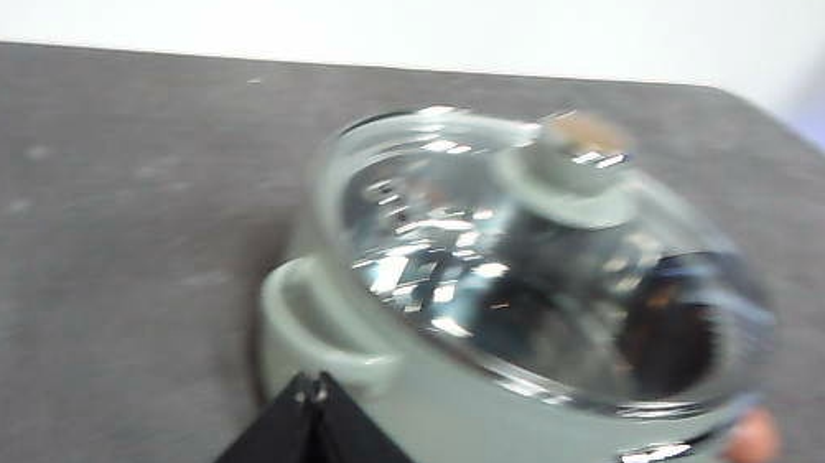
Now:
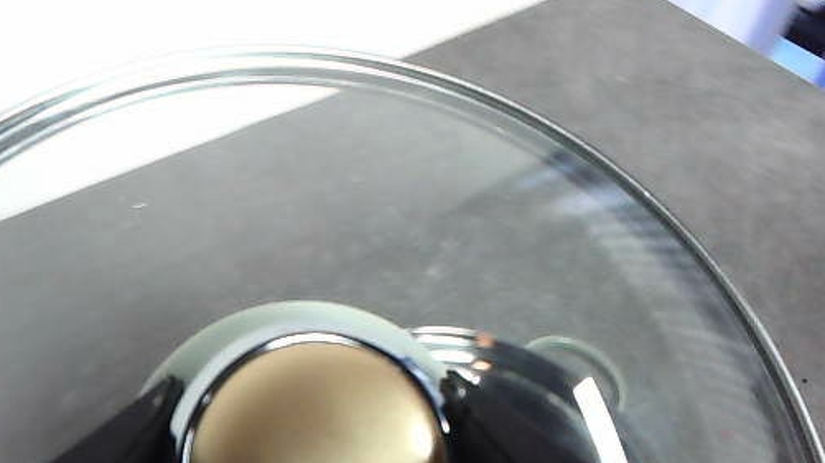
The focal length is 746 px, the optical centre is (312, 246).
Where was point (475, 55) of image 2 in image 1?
[586, 92]
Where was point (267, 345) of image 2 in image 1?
moved
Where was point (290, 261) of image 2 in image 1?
hidden
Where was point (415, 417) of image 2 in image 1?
moved
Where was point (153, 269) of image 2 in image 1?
[252, 120]
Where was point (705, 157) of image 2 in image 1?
[797, 219]
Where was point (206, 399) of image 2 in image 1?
moved
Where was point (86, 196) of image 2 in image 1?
[206, 60]
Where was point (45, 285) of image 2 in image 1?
[149, 97]
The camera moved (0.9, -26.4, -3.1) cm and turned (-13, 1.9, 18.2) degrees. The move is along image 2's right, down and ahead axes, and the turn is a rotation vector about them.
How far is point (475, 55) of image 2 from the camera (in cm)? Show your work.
Match in image 1: (586, 92)
Lens distortion: small
Corrected for the turn = (586, 92) rotated by (13, -1.9, -18.2) degrees = (487, -174)
Shift in y = -174 − 55 = -229 px
Pixels from centre = -174 − 246 = -420 px
Depth = (focal length × move down − pixels from centre × move ahead) ÷ shift = (746 × (-26.4) − (-420) × (-3.1)) ÷ (-229) = (-19694.4 − 1302) ÷ (-229) = -20996.4 ÷ (-229) = 91.7 cm
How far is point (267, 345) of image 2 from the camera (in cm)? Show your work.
Match in image 1: it moved, so can't triangulate
Estimated depth ≈ 11.3 cm
